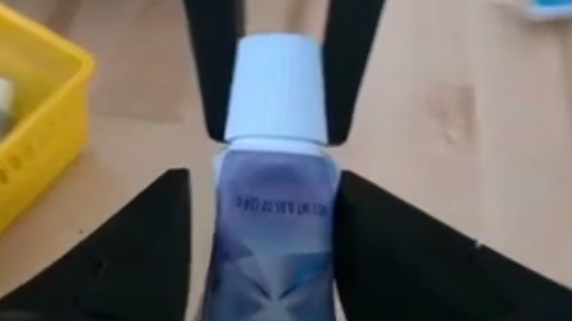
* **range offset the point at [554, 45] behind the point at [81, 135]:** 61 mm
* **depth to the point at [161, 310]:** 78 mm
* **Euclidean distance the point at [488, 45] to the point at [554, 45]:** 32 mm
